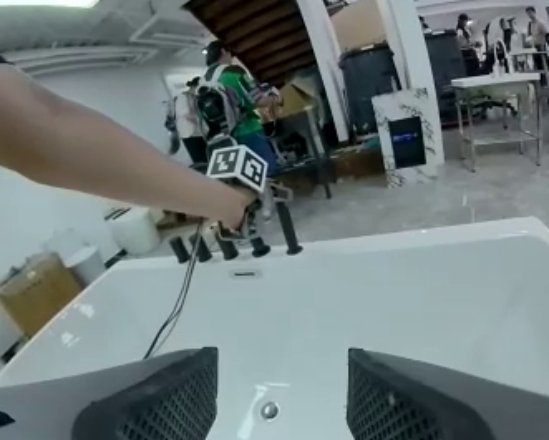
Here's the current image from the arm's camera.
Pixel [156, 105] or pixel [48, 266], which one's closer? Return JSON. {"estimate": "pixel [48, 266]"}
How much more distant from the viewpoint is pixel [302, 117] than pixel [428, 266] in feet? Return JSON. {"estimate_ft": 5.7}
Find the distance between pixel [156, 105] and pixel [377, 48]. In feet, please. Return JSON. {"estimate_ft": 11.3}
Depth reading at pixel [450, 268] in feet? Return JSON. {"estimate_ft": 1.4}
what is distance of pixel [92, 67] to the camera
In feet, please. Return JSON. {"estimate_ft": 9.2}
